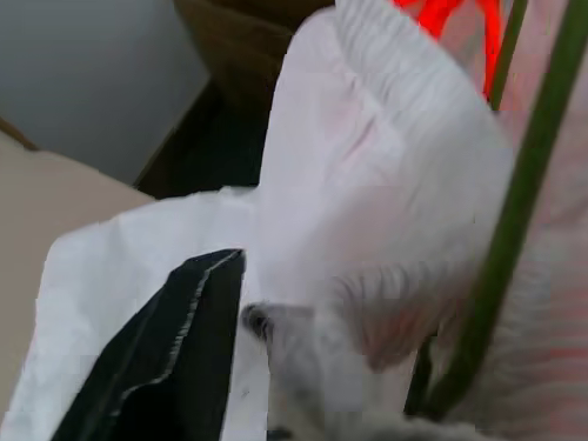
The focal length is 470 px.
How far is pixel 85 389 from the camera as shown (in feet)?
0.210

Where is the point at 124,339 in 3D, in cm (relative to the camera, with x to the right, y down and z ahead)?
(-2.6, 1.8, 7.1)

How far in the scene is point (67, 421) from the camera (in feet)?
0.200

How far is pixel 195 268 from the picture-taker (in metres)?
0.082

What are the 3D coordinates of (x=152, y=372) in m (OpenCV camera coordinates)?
(-0.019, 0.021, 0.063)

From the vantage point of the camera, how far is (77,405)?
6.2cm

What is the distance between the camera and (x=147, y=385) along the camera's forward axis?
0.061m

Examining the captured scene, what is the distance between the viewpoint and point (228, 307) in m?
0.078

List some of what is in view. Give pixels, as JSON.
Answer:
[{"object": "wire hanger", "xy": [532, 160]}]

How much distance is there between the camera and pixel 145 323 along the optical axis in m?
0.070

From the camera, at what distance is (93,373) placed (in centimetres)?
6.7

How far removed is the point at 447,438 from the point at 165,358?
0.038 metres
